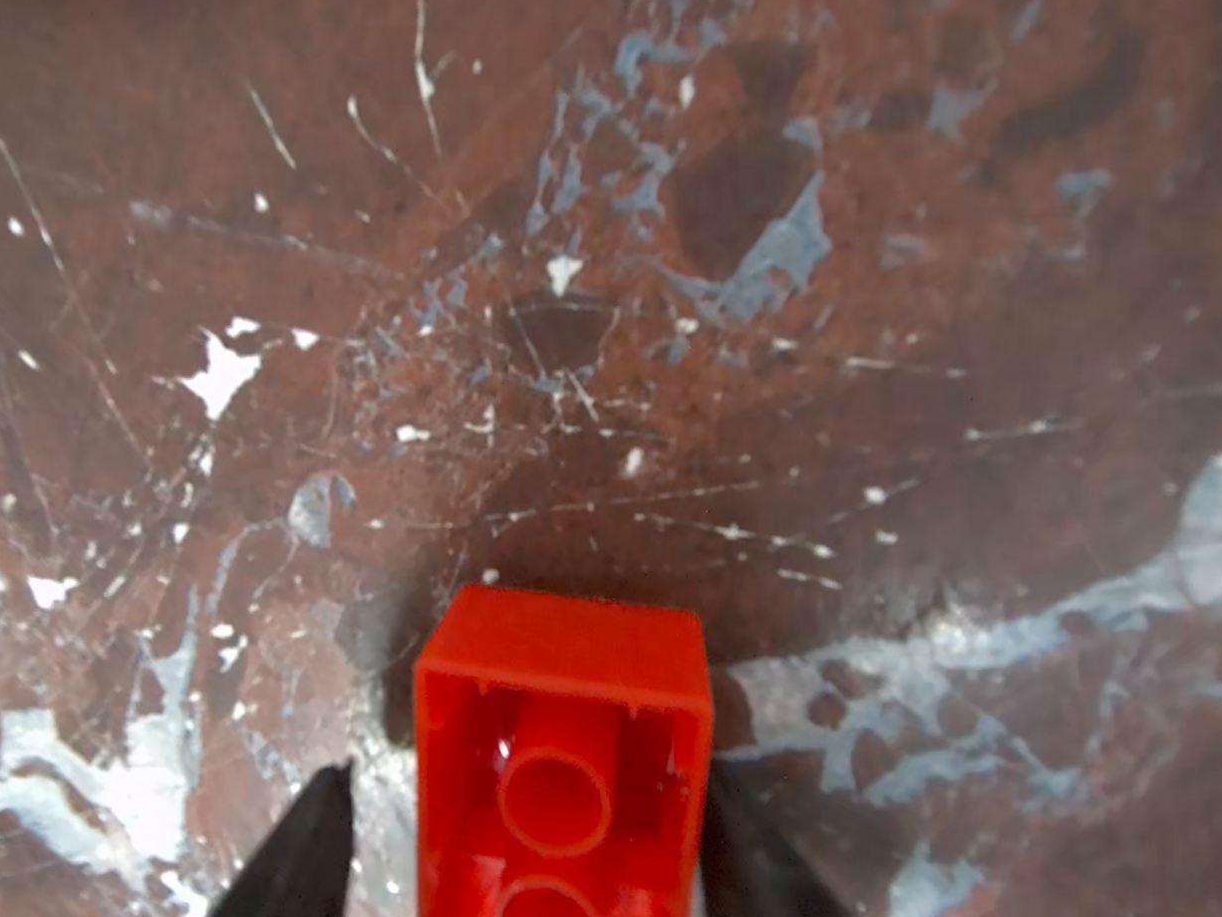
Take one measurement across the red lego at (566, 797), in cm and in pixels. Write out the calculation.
Physical span ≈ 3.2 cm
Edge pixels: (419, 797), (703, 797)
Span in the image = 703 − 419 = 284 px
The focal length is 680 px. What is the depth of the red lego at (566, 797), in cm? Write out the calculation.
Depth = focal length × physical span / span in the image = 680 × 3.2 / 284 = 7.7 cm
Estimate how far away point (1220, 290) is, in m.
0.073
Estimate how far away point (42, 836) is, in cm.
12.4
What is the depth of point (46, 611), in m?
0.114
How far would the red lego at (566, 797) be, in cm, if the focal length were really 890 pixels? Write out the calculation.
Depth = focal length × physical span / span in the image = 890 × 3.2 / 284 = 10.0 cm
